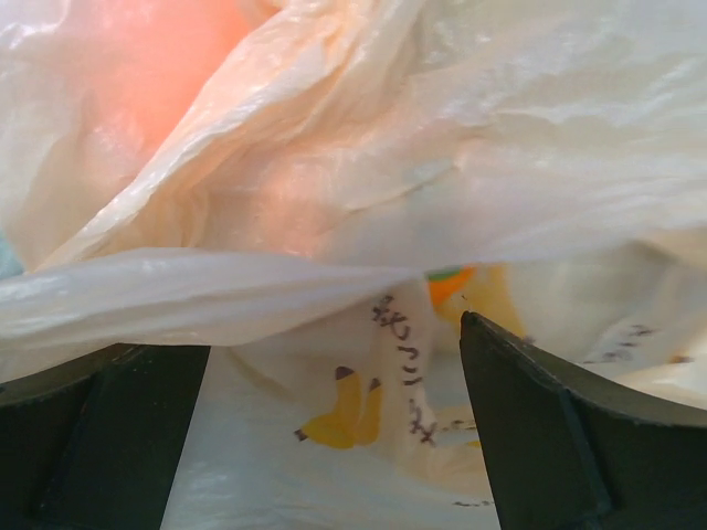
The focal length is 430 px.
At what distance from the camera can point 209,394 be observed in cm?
16.5

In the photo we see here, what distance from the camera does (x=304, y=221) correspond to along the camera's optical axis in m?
0.145

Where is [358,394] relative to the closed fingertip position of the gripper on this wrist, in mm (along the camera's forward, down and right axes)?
(21, 32, 9)

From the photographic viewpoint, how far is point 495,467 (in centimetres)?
11.3

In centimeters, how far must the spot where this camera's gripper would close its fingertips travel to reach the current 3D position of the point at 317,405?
4.4

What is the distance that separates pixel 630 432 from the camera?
0.193 ft

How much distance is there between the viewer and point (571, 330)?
0.613 ft

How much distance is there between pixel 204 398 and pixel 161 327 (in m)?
0.075

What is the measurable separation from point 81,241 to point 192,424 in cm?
8.5

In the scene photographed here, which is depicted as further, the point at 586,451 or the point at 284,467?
the point at 284,467

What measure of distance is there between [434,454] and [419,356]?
0.042 m

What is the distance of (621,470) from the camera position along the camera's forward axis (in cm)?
6.1

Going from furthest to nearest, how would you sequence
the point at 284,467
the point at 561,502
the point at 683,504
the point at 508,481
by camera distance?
1. the point at 284,467
2. the point at 508,481
3. the point at 561,502
4. the point at 683,504

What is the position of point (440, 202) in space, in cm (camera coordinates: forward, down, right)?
(15.5, -2.3, 3.2)

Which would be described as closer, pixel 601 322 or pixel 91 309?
pixel 91 309

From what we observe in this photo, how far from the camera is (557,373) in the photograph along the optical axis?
9.0cm

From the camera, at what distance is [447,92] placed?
0.489 ft

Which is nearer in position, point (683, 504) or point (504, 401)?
point (683, 504)

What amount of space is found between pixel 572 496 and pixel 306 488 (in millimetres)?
120

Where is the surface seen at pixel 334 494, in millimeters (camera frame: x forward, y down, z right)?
(170, 89, -7)

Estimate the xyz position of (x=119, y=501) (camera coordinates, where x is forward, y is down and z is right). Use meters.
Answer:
(0.092, 0.051, -0.050)

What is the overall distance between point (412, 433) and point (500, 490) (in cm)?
6.2

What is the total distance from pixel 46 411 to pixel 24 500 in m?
0.014

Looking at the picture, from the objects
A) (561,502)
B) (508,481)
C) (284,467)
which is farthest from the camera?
(284,467)

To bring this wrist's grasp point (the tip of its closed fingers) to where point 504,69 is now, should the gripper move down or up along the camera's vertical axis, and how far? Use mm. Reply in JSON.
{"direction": "up", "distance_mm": 88}

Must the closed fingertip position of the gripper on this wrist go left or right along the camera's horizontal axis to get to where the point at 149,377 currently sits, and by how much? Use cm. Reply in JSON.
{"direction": "left", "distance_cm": 4.4}

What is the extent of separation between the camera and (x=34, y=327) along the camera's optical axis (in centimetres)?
8.9
